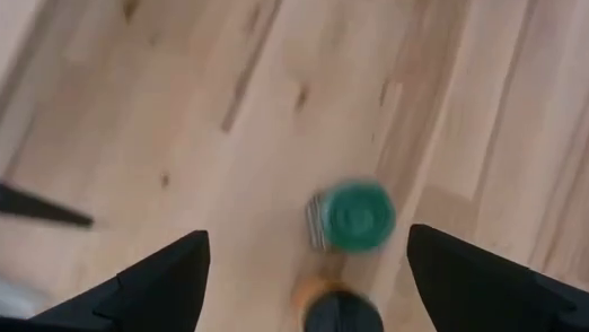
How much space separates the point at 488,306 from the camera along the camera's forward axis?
0.072 metres

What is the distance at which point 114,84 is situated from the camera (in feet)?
1.100

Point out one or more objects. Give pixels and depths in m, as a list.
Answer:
- green-lidded jar (352, 215): 0.215 m
- dark-lidded orange jar (343, 328): 0.198 m

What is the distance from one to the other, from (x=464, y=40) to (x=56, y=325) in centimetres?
39.7

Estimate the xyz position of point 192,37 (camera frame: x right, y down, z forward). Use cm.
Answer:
(-9.8, -12.2, 34.8)

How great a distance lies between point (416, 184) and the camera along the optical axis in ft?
1.089

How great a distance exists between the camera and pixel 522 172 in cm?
33.9

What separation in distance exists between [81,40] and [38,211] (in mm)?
167

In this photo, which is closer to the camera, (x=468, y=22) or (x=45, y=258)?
(x=45, y=258)

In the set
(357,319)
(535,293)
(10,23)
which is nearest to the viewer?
(535,293)

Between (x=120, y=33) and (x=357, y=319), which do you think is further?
(x=120, y=33)

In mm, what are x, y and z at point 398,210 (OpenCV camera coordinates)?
(91, 40, 327)

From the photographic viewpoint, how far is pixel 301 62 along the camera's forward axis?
1.144 ft

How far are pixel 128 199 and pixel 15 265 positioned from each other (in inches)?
4.46

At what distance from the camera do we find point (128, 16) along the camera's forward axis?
34.9 cm

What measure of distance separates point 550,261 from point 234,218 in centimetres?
27.7

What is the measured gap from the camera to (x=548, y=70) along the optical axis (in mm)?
359

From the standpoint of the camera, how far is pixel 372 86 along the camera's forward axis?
1.140 feet
